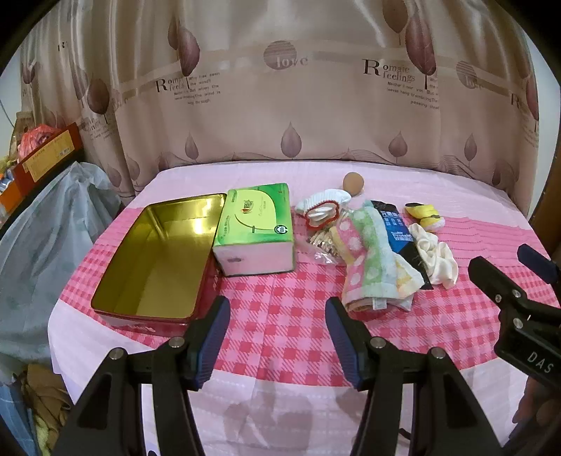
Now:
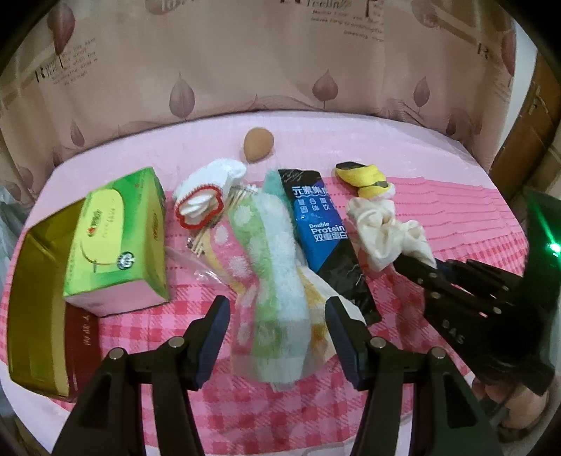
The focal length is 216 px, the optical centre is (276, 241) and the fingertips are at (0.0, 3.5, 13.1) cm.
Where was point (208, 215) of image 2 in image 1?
[326, 221]
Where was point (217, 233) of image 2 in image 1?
[341, 225]
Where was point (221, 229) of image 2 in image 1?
[344, 222]
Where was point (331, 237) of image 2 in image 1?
[403, 239]
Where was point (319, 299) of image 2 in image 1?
[399, 266]
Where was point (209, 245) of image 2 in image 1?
[336, 231]
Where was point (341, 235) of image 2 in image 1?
[409, 239]
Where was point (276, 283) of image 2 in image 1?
[379, 247]
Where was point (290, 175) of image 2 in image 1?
[378, 204]
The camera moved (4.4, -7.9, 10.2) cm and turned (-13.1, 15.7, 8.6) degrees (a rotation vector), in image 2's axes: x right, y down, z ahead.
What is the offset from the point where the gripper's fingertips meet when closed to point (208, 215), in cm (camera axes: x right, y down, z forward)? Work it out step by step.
Same point in image 1: (326, 221)
Lens distortion: too large to triangulate
Estimated depth ≈ 19.9 cm
Right of the camera ≈ -6.6 cm
Down from the camera ≈ -2.5 cm
Offset = (right, down, depth) − fingertips = (-6.6, -2.5, 19.9) − (0.0, 3.5, 13.1) = (-6.6, -6.0, 6.8) cm
Between the fingers? no
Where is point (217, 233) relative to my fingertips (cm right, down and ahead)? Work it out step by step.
Same point in image 1: (341, 225)
Lens distortion: small
Corrected for the turn = (341, 225) rotated by (13.1, -15.7, -8.6) degrees = (275, 170)
Parallax in y = 170 − 233 = -63 px
Pixels from centre = 170 − 241 = -71 px
Depth = (focal length × move down − pixels from centre × move ahead) ÷ parallax = (216 × (-7.9) − (-71) × 10.2) ÷ (-63) = (-1706.4 − (-724.2)) ÷ (-63) = -982.2 ÷ (-63) = 15.6 cm
Right of the camera = (x − centre x) × depth ÷ focal length = (217 − 276) × 15.6 ÷ 216 = -4.3 cm
Down from the camera = (y − centre y) × depth ÷ focal length = (233 − 241) × 15.6 ÷ 216 = -0.6 cm
Offset = (right, down, depth) − fingertips = (-4.3, -0.6, 15.6) − (0.0, 3.5, 13.1) = (-4.3, -4.1, 2.5) cm
Between the fingers? no
